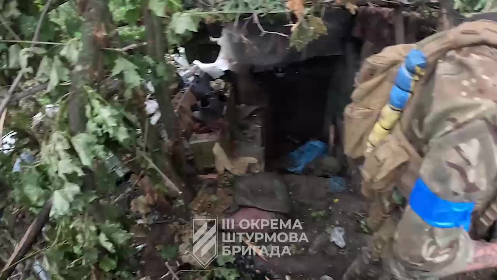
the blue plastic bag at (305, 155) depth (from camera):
4.29 meters
